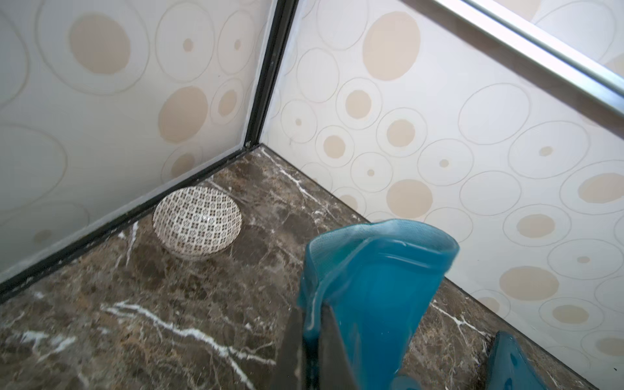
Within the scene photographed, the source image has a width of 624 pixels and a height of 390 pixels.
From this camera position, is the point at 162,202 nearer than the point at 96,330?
No

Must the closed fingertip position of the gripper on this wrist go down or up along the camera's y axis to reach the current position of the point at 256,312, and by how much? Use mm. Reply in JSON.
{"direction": "down", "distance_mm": 114}

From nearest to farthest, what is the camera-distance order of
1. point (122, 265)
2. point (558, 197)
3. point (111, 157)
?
point (122, 265), point (111, 157), point (558, 197)

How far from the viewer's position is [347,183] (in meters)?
0.595

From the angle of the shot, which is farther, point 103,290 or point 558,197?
point 558,197

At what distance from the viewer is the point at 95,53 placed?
9.19 inches

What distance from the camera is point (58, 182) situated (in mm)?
272

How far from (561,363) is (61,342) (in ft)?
3.286

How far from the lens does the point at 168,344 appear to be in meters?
0.264

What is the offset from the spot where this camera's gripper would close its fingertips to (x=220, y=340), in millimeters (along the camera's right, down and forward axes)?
(-117, 129, 191)

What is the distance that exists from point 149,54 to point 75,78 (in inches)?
3.36

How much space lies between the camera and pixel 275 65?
495 mm

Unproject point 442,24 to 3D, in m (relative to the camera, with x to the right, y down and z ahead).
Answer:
(0.227, -0.272, 0.372)

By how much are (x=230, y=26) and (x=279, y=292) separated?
1.403 feet

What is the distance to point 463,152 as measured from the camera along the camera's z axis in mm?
453

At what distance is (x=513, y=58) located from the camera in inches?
14.03

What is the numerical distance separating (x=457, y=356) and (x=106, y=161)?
2.231 feet

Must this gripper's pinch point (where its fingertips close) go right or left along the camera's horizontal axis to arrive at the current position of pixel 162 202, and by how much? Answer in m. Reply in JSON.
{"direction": "left", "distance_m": 0.210}

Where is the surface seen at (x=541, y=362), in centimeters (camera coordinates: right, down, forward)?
(54.0, 36.7, 50.7)

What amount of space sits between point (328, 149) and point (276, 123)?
159 mm

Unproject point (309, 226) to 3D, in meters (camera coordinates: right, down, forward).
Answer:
(0.001, 0.066, 0.481)

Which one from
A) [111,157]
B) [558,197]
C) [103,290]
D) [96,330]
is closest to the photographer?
[96,330]

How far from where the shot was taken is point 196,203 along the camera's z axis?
360mm

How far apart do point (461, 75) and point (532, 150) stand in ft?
0.610

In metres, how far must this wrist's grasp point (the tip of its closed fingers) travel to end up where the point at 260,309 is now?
0.272

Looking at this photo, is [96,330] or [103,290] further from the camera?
[103,290]

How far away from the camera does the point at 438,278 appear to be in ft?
0.563
